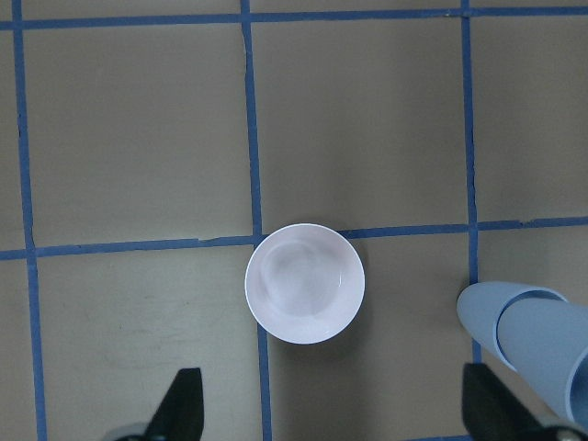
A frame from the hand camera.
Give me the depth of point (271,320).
44.5 centimetres
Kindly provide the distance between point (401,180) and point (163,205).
26.2 centimetres
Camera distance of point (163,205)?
46.0 centimetres
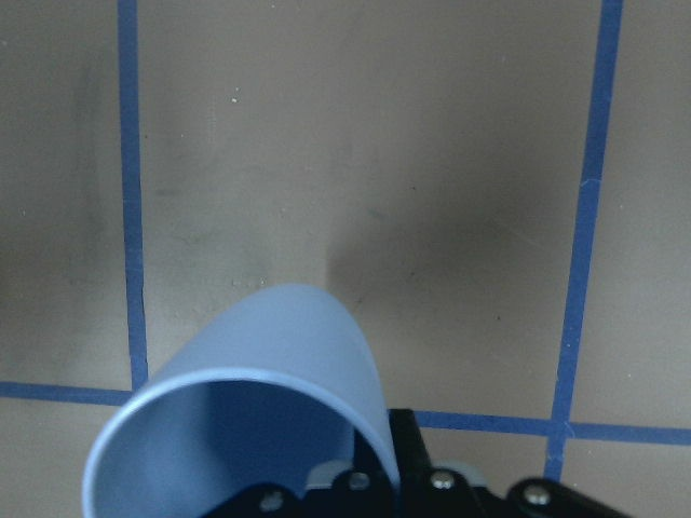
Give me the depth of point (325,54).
24.7 centimetres
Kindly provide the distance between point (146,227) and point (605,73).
24.5 centimetres
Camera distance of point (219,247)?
26.9 centimetres
